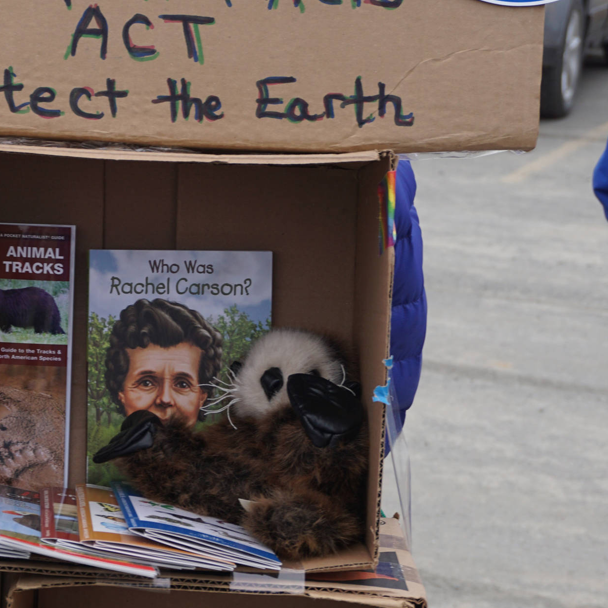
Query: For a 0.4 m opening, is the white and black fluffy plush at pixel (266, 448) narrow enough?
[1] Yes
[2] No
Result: 1
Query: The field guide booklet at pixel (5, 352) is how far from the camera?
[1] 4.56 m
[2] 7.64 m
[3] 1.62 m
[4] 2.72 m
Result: 3
